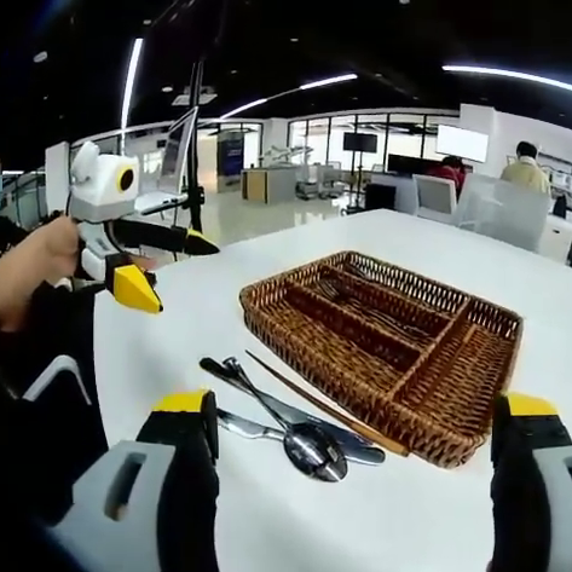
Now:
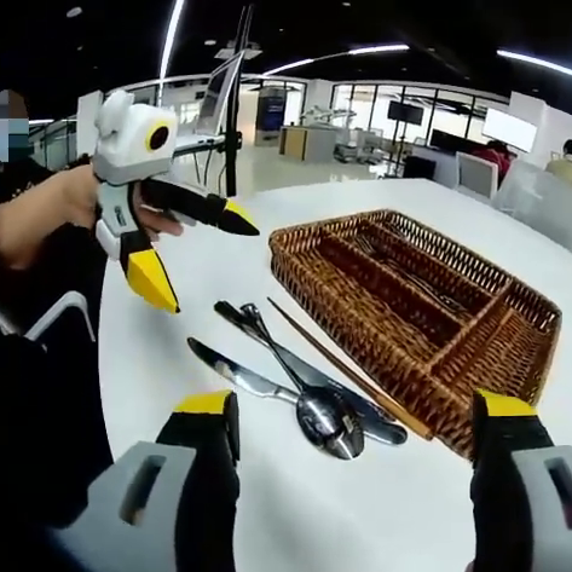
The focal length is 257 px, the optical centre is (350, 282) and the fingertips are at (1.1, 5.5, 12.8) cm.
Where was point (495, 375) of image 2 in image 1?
[462, 390]
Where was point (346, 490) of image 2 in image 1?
[337, 511]
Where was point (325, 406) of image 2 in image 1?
[308, 440]
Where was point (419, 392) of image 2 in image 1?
[387, 416]
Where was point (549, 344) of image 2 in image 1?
[511, 351]
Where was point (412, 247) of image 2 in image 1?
[371, 284]
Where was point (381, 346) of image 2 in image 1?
[348, 382]
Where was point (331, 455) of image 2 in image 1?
[321, 480]
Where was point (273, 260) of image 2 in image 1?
[246, 315]
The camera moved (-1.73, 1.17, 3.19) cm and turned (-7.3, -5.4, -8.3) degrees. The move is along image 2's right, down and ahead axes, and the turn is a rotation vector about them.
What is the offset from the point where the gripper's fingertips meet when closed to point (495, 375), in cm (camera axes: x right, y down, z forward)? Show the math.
Same point in image 1: (462, 390)
Lens distortion: too large to triangulate
Depth by eye ~ 23.1 cm
Right of the camera ~ 15.6 cm
Down from the camera ~ 10.1 cm
From the fingertips = (right, down, depth) - fingertips = (15.6, 10.1, 23.1) - (1.1, 5.5, 12.8) = (14.5, 4.6, 10.3) cm
Between the fingers? no
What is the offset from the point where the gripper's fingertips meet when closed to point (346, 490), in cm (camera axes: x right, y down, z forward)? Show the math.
Same point in image 1: (337, 511)
Lens distortion: too large to triangulate
Depth by eye ~ 13.8 cm
Right of the camera ~ -0.3 cm
Down from the camera ~ 14.9 cm
From the fingertips = (right, down, depth) - fingertips = (-0.3, 14.9, 13.8) - (1.1, 5.5, 12.8) = (-1.4, 9.4, 1.0) cm
Between the fingers? no
